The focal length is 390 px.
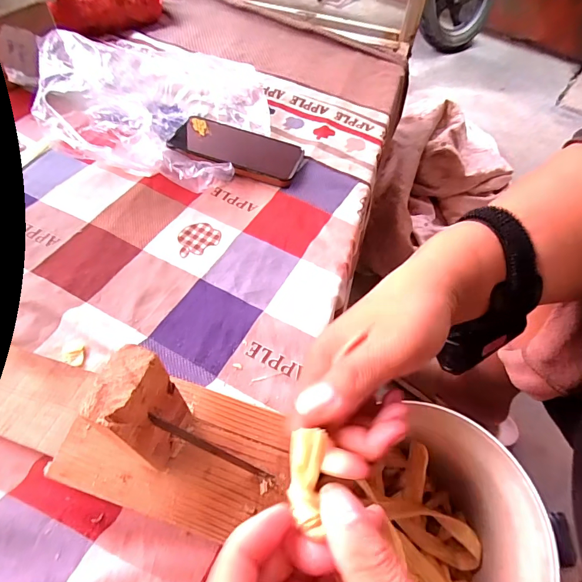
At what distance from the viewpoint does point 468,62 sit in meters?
1.529

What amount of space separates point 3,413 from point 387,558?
28.8 cm

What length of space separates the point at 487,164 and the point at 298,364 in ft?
2.732

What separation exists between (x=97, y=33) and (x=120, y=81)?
0.254m

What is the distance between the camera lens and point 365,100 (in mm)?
604

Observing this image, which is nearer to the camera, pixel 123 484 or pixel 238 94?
pixel 123 484

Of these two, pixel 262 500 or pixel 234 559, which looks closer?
pixel 234 559

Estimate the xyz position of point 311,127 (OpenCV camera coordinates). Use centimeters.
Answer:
(2.9, -23.4, 55.5)

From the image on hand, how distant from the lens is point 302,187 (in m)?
0.474

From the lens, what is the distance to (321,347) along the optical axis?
0.707 ft

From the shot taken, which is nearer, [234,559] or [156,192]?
[234,559]

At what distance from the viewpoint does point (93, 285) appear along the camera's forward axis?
14.78 inches

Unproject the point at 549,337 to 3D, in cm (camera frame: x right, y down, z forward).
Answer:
(22.6, 4.1, 33.9)

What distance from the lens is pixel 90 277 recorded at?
0.380 meters

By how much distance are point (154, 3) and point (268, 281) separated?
1.959 feet

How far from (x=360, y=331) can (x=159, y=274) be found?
253 mm

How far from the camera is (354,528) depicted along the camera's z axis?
14.6cm

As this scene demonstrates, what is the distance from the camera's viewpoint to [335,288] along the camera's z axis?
0.394 m

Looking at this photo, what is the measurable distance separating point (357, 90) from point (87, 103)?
39.7cm

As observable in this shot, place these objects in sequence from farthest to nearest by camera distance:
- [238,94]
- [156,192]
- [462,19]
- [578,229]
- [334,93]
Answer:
1. [462,19]
2. [334,93]
3. [238,94]
4. [156,192]
5. [578,229]

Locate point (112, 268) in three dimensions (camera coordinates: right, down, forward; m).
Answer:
(-0.179, -0.023, 0.389)

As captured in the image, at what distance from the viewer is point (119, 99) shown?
1.502 ft

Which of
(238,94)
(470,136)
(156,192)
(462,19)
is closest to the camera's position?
(156,192)
